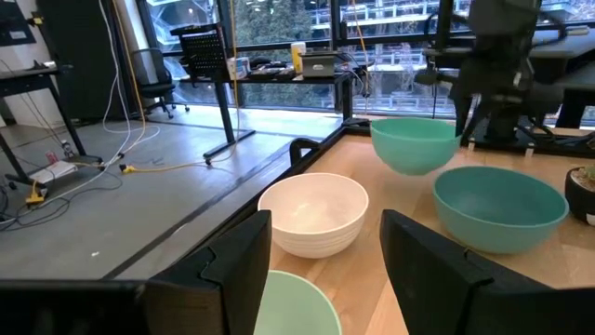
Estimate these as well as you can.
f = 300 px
Input: To grab the bowl at [415, 144], do I steer left or right?
1. right
2. left
Output: 1
Input: Determine the axial distance between the fingertips and the bowl at [415, 144].
1. 33 centimeters
2. 18 centimeters
Output: 1
